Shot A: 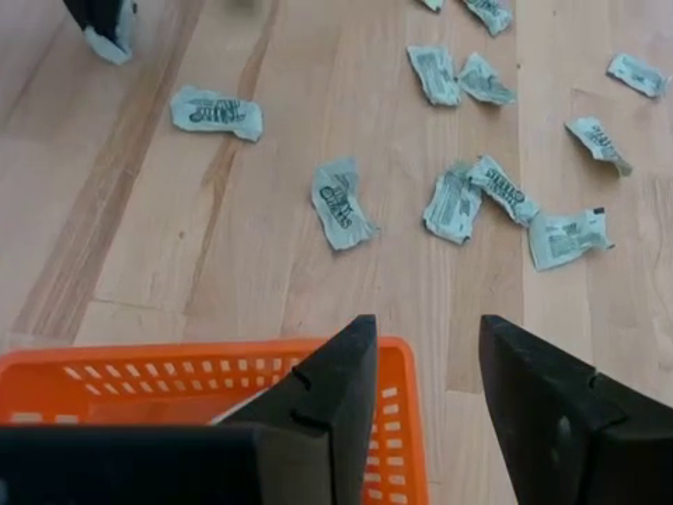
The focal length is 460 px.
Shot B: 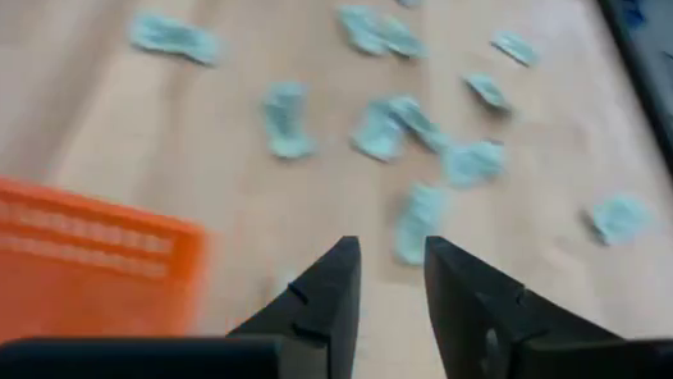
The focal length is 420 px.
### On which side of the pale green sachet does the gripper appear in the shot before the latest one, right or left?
left

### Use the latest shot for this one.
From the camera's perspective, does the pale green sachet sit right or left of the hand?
left

